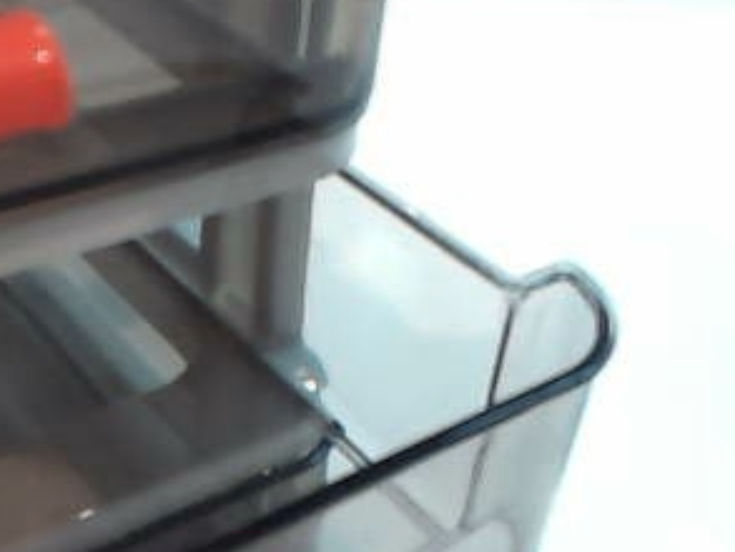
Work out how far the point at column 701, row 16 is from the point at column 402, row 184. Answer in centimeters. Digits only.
21.3

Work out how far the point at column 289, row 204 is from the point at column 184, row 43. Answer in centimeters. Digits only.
3.7

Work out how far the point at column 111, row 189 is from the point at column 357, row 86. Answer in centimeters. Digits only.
3.6

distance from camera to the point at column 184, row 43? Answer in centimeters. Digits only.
13.6

